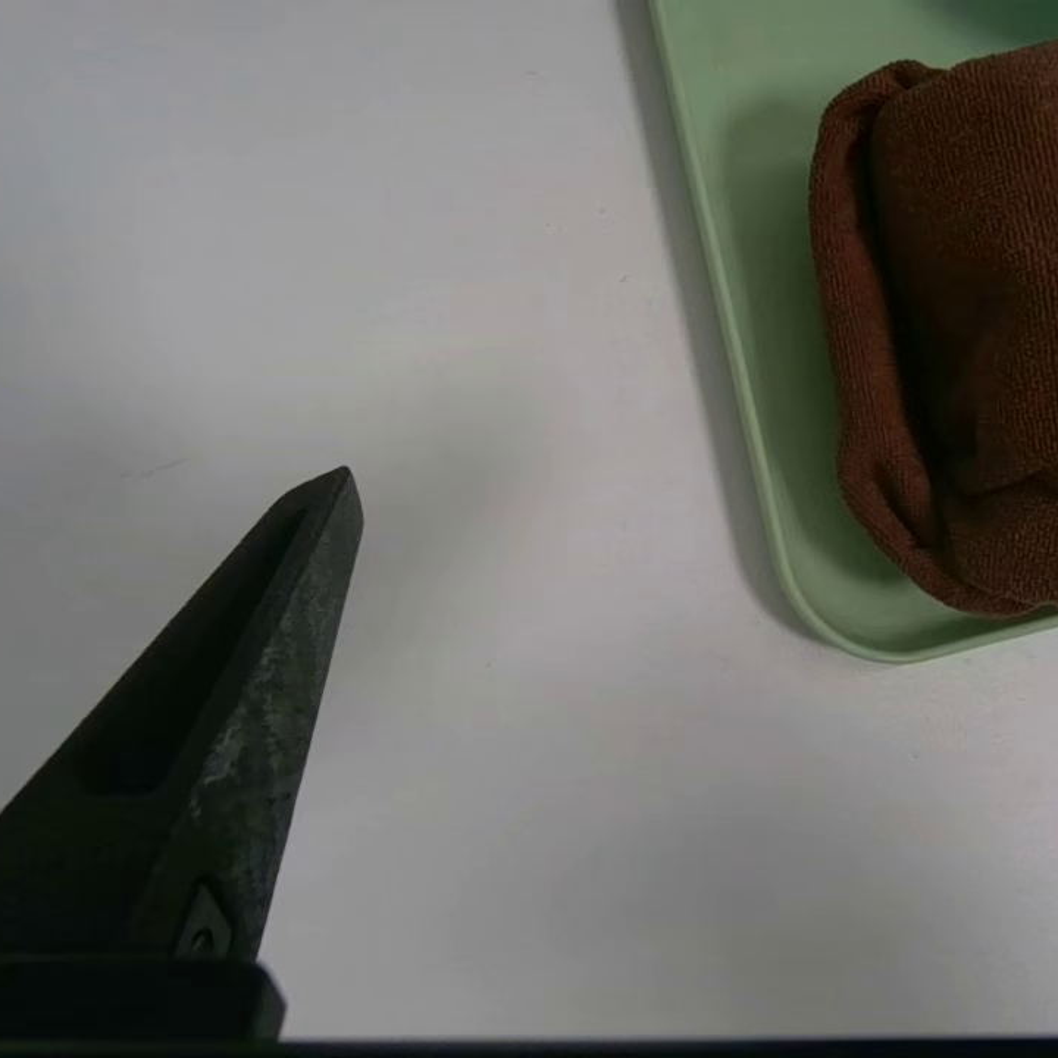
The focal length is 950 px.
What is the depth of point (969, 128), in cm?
20.4
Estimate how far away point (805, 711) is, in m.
0.26
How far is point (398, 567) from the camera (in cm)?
24.6
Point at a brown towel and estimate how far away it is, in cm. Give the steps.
Position in the image: (986, 188)
Edges: (974, 61), (1029, 609)
Apparent size = √((1029 − 974)² + (609 − 61)²) = 551 px
Physical size ≈ 12.2 cm
Depth = focal length × physical size ÷ apparent size = 950 × 12.2 ÷ 551 = 21.0 cm
